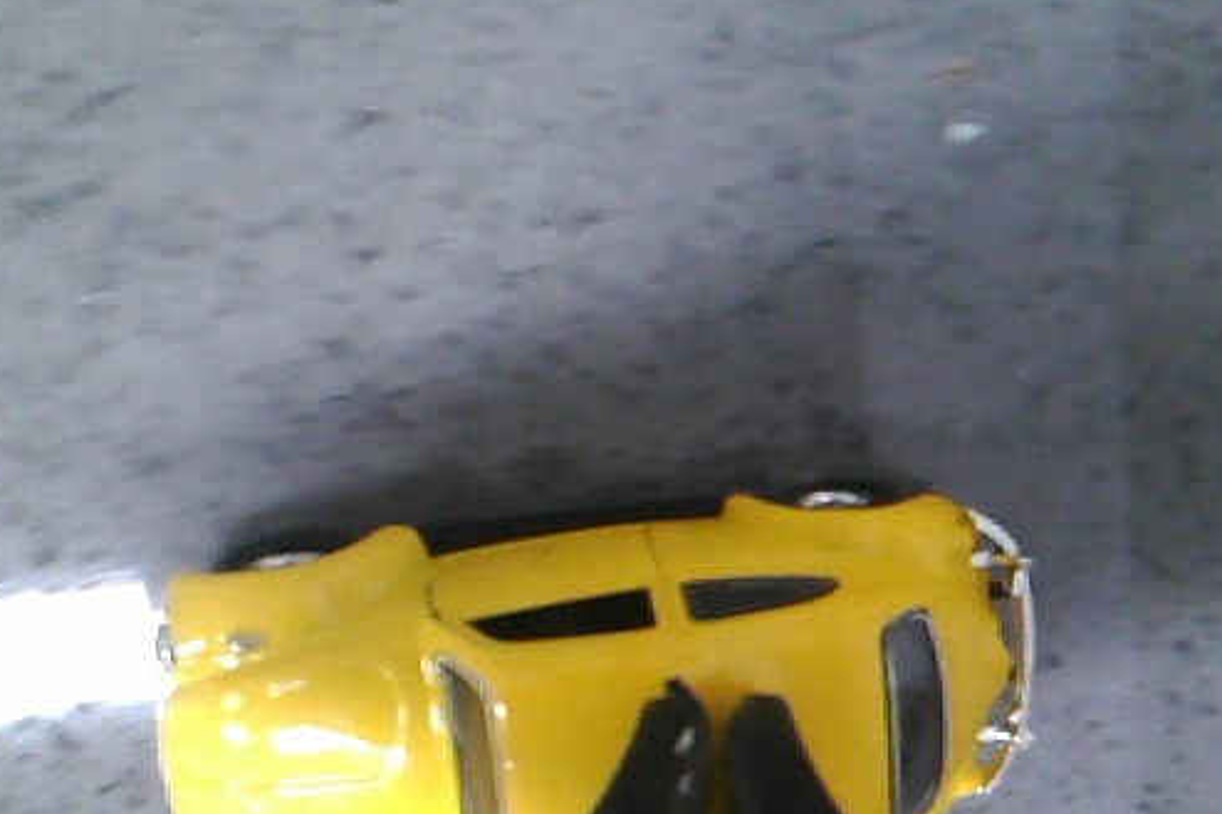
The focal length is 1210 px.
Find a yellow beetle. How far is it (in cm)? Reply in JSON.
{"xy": [401, 711], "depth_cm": 12.5}
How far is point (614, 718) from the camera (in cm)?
12.4
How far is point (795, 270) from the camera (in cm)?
16.0
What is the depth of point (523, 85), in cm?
15.0
